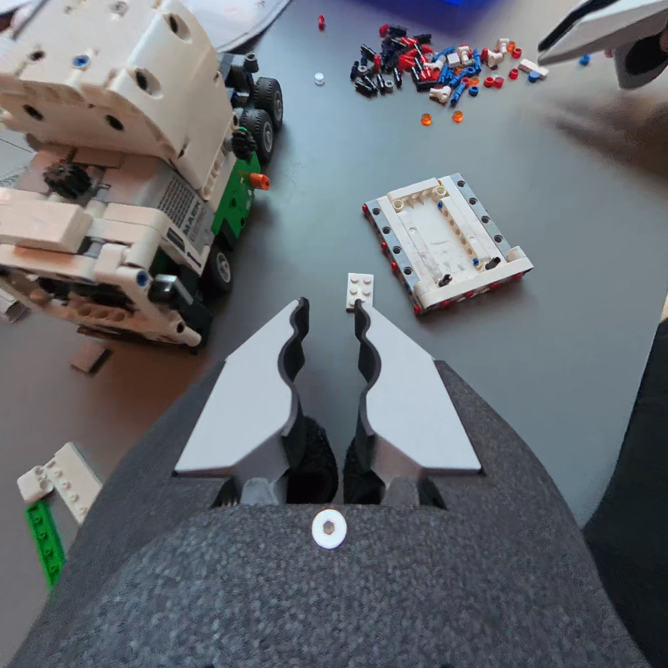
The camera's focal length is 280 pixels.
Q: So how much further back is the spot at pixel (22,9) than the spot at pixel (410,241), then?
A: 8.2 centimeters more distance.
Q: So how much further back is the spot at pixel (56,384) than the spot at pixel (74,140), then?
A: 4.7 centimeters more distance.
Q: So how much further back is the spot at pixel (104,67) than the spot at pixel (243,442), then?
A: 2.7 centimeters more distance.
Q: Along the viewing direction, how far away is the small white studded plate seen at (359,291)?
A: Its depth is about 17.5 centimeters.
